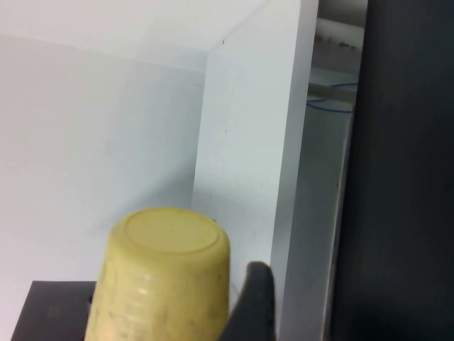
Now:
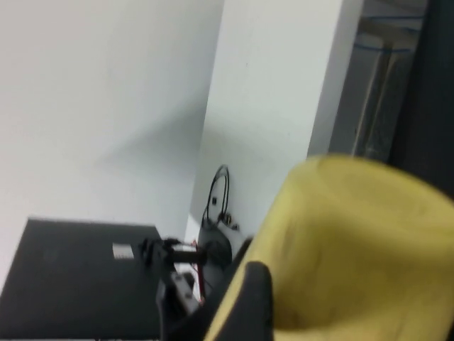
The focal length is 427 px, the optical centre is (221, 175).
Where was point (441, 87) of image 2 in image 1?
[373, 137]
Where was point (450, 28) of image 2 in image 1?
[375, 92]
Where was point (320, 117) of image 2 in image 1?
[285, 169]
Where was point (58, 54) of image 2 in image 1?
[60, 132]
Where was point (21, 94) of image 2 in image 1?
[27, 169]
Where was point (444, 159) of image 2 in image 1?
[381, 195]
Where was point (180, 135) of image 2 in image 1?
[173, 198]
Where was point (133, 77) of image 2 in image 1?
[128, 148]
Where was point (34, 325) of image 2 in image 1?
out of view
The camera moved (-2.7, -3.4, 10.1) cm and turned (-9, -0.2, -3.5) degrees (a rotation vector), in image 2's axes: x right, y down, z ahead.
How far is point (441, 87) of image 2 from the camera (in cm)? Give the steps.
Same point in image 1: (373, 137)
Lens distortion: small
Without the rotation = (373, 137) rotated by (9, 0.2, 3.5) degrees = (383, 78)
Shift in x = 383 - 441 = -58 px
Pixels from centre = 383 - 221 = 162 px
Depth = (focal length * move right - pixels from centre * move ahead) / shift = (427 * (-2.7) - 162 * 10.1) / (-58) = (-1152.9 - 1636.2) / (-58) = -2789.1 / (-58) = 48.1 cm
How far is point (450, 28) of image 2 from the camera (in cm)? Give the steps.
Same point in image 1: (375, 92)
Lens distortion: small
Without the rotation = (375, 92) rotated by (9, 0.2, 3.5) degrees = (390, 30)
Shift in x = 390 - 450 = -60 px
Pixels from centre = 390 - 221 = 169 px
Depth = (focal length * move right - pixels from centre * move ahead) / shift = (427 * (-2.7) - 169 * 10.1) / (-60) = (-1152.9 - 1706.9) / (-60) = -2859.8 / (-60) = 47.7 cm
